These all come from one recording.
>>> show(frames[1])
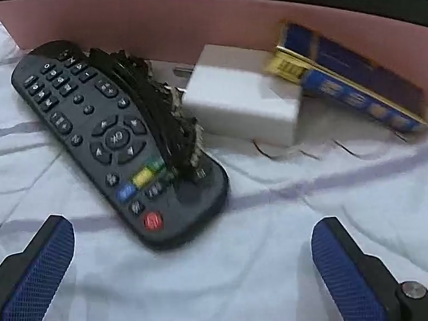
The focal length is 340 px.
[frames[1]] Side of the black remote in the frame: left.
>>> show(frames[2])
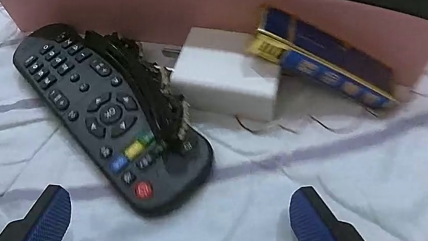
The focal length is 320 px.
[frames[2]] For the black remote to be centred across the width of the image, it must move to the right.
